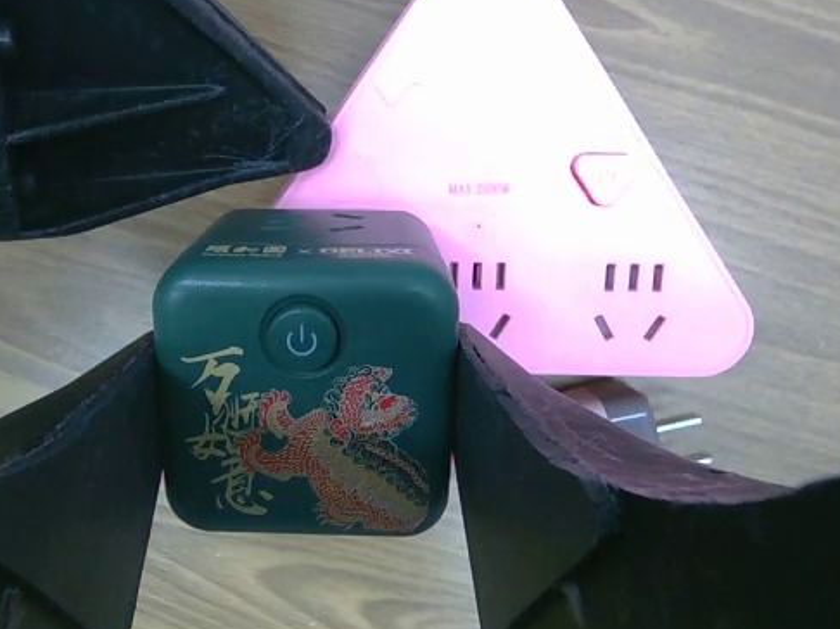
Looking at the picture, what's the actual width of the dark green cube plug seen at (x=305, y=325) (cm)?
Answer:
5.4 centimetres or so.
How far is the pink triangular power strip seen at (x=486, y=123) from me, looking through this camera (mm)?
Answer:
Roughly 167 millimetres.
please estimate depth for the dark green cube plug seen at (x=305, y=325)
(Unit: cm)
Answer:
Close to 12.3 centimetres.
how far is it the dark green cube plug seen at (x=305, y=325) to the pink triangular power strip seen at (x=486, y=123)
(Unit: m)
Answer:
Close to 0.076 metres.
